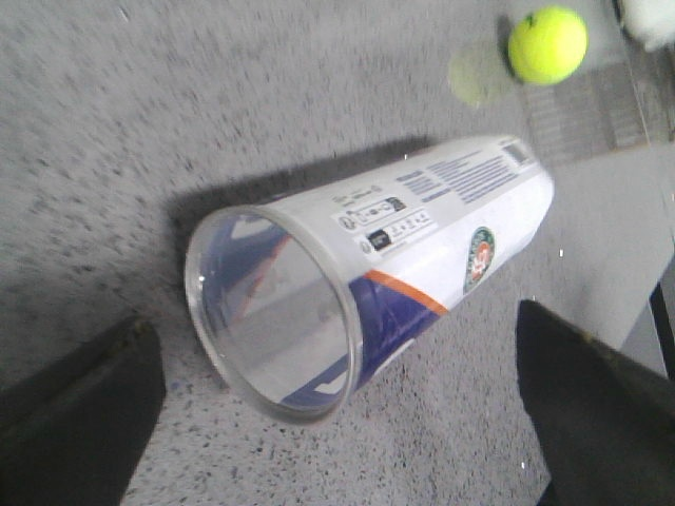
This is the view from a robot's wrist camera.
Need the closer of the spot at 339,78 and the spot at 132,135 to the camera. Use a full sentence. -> Of the two, the spot at 339,78 and the spot at 132,135, the one nearest the camera is the spot at 132,135.
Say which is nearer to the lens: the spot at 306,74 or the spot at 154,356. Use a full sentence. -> Looking at the spot at 306,74 and the spot at 154,356, what sits nearer the lens is the spot at 154,356.
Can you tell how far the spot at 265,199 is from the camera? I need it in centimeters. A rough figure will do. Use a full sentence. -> Along the camera's viewing axis, the spot at 265,199 is 23 cm out.
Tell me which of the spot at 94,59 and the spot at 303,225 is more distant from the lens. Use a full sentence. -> Comparing how far the spot at 94,59 and the spot at 303,225 are from the camera, the farther is the spot at 94,59.
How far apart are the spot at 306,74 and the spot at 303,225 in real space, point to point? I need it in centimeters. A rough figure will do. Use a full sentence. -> The actual distance between the spot at 306,74 and the spot at 303,225 is close to 14 cm.
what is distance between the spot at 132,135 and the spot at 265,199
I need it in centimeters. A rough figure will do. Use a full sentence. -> The distance of the spot at 132,135 from the spot at 265,199 is about 6 cm.
